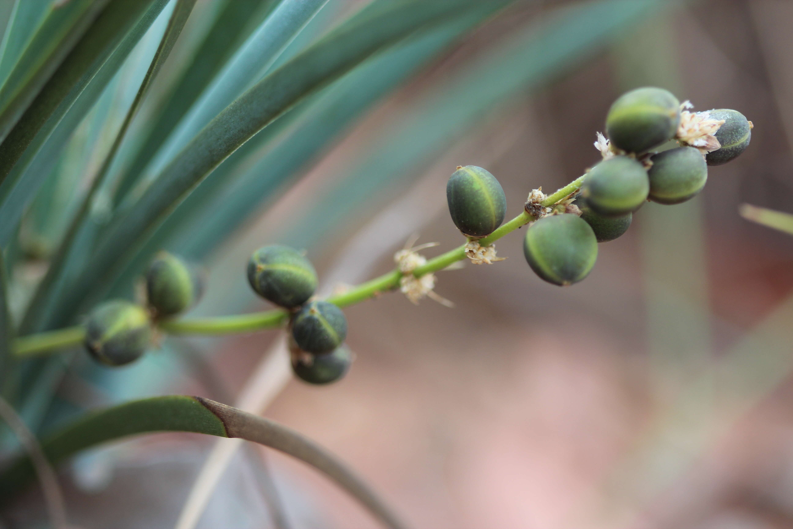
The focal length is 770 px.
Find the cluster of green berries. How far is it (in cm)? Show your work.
Pixel: (603, 185)
Edge pixels: (470, 237), (746, 120)
Size in the image = sqrt((746 - 470)^2 + (237 - 120)^2) = 300 px
Physical size ≈ 3.1 cm
Depth = focal length * physical size / size in the image = 770 * 3.1 / 300 = 8.0 cm
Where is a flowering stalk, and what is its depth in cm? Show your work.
Pixel: (280, 315)
Edge pixels: (18, 354), (577, 188)
Size in the image = sqrt((577 - 18)^2 + (354 - 188)^2) = 583 px
Physical size ≈ 7.5 cm
Depth = focal length * physical size / size in the image = 770 * 7.5 / 583 = 9.9 cm
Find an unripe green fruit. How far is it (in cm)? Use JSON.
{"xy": [643, 119], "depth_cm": 7.6}
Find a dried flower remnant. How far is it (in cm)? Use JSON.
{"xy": [414, 282], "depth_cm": 9.3}
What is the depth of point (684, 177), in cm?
7.9
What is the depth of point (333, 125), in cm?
13.6
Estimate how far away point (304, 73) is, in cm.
7.8
